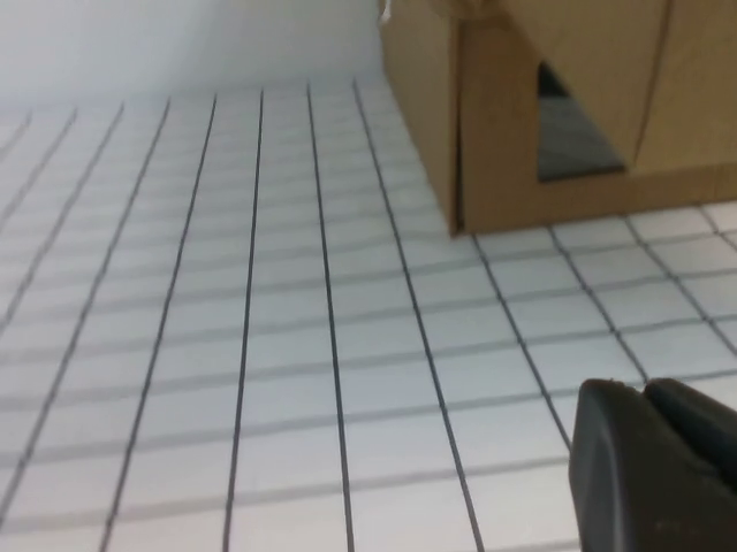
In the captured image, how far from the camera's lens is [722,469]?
3.45 inches

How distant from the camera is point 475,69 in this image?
35.2 cm

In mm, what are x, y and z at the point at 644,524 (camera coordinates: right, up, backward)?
(30, -26, -75)

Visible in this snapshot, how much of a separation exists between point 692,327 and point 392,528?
7.11 inches

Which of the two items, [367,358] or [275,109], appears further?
[275,109]

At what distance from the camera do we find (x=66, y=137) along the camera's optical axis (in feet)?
1.948

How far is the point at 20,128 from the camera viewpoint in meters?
0.619

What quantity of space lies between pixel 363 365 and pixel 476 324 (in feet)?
0.203

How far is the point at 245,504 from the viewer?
26.9 centimetres

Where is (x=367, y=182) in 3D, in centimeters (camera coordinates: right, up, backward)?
(0.5, 7.1, -48.2)

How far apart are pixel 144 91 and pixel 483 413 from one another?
0.487m

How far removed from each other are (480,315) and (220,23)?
403mm

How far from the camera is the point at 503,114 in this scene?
368 mm

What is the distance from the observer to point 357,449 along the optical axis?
0.288 metres

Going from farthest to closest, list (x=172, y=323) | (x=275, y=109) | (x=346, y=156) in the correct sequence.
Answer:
(x=275, y=109)
(x=346, y=156)
(x=172, y=323)

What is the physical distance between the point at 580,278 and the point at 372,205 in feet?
0.478

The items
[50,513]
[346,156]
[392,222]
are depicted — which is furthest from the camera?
[346,156]

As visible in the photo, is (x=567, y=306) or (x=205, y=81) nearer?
(x=567, y=306)

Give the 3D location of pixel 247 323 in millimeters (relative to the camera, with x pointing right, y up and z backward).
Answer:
(-59, -20, -362)

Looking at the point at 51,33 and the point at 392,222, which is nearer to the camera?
the point at 392,222

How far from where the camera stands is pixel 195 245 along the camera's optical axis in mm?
431

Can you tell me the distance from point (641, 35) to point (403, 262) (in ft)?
0.701

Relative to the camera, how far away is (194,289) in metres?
0.392
